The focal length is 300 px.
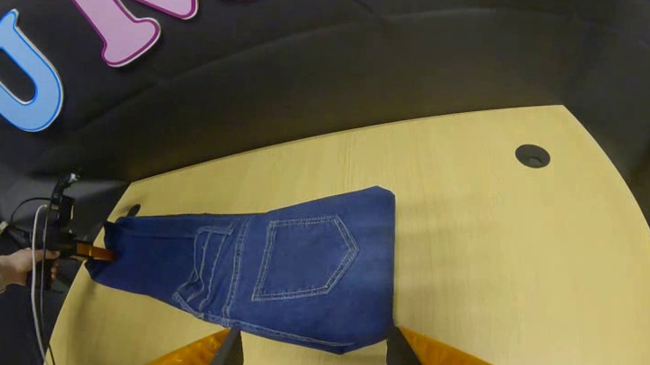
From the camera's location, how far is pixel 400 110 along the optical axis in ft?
1.583

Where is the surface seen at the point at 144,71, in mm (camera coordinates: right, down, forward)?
(-289, -214, 374)

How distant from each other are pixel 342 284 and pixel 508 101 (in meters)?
0.452

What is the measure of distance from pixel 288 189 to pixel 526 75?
47.2cm

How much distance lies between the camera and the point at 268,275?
1.105 feet

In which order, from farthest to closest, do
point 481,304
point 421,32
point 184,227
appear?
point 184,227, point 421,32, point 481,304

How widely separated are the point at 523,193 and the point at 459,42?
10.14 inches

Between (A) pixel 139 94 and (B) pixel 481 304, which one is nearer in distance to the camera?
(B) pixel 481 304

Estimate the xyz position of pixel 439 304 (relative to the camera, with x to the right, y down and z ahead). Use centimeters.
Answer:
(12.3, 14.1, 26.2)

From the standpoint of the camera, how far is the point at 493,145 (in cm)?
40.4

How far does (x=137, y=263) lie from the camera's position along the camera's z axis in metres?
0.458

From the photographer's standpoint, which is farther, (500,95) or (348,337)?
(500,95)

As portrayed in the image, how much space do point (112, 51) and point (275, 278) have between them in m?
0.466

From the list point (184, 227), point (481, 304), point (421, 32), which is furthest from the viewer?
point (184, 227)

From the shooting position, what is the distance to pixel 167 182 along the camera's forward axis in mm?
637

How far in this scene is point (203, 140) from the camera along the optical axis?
546mm

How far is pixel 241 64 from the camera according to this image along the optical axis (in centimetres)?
39.3

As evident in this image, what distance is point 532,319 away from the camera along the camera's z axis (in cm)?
20.8

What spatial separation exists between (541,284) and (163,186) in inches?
29.80

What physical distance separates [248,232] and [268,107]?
245mm

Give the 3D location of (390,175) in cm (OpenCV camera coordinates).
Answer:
(9.8, -1.2, 42.7)

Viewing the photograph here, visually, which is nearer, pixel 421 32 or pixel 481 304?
pixel 481 304

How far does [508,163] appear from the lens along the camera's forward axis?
1.213 feet
